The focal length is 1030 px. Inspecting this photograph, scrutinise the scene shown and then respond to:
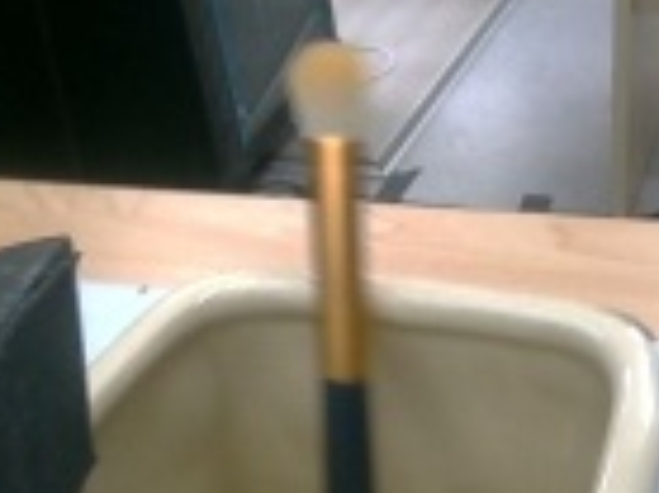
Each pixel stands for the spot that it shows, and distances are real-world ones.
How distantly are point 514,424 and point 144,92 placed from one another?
139.0cm

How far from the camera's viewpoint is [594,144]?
71.93 inches

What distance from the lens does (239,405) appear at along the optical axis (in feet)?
0.571

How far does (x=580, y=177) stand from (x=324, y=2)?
2.324ft

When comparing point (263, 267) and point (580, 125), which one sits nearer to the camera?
point (263, 267)

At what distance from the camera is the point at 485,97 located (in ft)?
6.783

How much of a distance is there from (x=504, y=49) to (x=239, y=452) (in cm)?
215.6

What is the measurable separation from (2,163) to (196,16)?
1.151ft

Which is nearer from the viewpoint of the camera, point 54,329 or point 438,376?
point 54,329

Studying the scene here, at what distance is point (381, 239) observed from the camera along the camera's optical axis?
415 mm

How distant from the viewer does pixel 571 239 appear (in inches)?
15.41

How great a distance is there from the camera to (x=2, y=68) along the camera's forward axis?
4.653 feet

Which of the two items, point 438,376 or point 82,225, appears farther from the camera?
point 82,225

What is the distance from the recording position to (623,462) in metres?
0.120

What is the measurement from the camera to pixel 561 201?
1.691m

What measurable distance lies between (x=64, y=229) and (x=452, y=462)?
0.321m

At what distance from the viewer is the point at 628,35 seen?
1486mm

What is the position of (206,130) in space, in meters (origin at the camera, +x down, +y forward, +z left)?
(-0.169, 1.549, 0.181)

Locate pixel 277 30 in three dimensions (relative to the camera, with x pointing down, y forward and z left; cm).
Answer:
(-38.8, 191.5, 9.3)

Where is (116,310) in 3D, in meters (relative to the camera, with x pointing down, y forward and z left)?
(0.023, 0.364, 0.075)

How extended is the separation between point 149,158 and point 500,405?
1.430 metres

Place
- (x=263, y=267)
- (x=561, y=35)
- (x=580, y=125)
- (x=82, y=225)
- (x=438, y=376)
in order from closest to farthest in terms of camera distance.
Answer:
(x=438, y=376), (x=263, y=267), (x=82, y=225), (x=580, y=125), (x=561, y=35)

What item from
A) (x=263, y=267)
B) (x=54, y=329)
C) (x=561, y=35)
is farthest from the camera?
(x=561, y=35)
